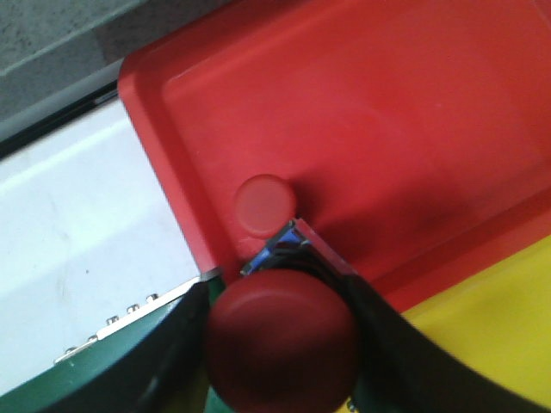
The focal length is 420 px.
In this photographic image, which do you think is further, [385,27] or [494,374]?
[385,27]

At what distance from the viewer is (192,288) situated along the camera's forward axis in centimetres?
10.7

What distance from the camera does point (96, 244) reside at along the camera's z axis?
33.8cm

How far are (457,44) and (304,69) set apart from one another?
0.117 meters

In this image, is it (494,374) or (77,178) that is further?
(77,178)

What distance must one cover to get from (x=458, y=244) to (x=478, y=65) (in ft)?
0.450

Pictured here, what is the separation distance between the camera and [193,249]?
0.968 ft

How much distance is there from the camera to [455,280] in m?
0.271

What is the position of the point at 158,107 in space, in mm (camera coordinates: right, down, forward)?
(-90, -70, 335)

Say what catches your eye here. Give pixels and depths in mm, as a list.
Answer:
- red tray [413, 113]: 322 mm
- red button [283, 340]: 86 mm
- yellow tray [495, 327]: 294 mm

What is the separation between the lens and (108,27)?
265 mm

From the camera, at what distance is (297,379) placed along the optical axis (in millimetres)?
85

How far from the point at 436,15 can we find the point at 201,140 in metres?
0.207

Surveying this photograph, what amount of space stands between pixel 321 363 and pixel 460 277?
217mm

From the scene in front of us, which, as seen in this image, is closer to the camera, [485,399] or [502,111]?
[485,399]

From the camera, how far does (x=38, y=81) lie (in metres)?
0.278

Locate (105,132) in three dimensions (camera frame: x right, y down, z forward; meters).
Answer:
(-0.138, -0.052, 0.352)

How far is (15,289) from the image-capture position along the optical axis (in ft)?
1.116
